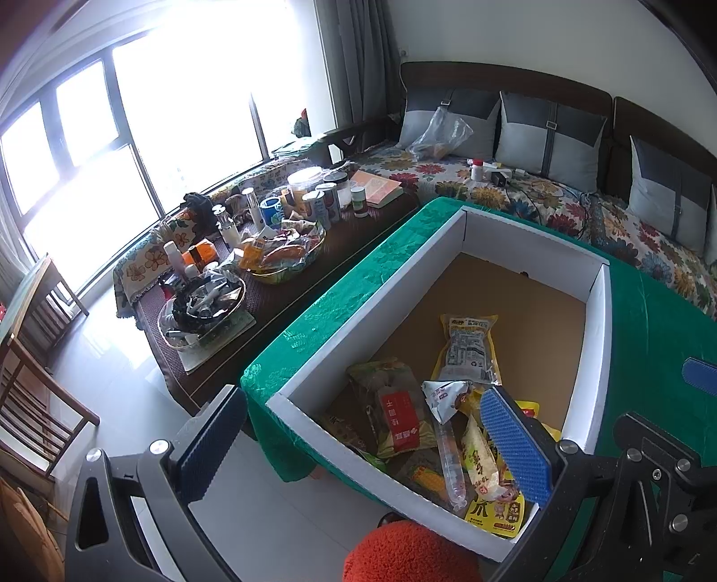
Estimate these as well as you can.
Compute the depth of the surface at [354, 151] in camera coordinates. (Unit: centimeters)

141.3

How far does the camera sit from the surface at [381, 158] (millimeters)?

1307

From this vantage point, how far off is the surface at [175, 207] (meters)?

2.221

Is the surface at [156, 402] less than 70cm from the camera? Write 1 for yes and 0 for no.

0

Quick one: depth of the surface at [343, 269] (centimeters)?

76.0

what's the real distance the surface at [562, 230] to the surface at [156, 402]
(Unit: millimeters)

2185

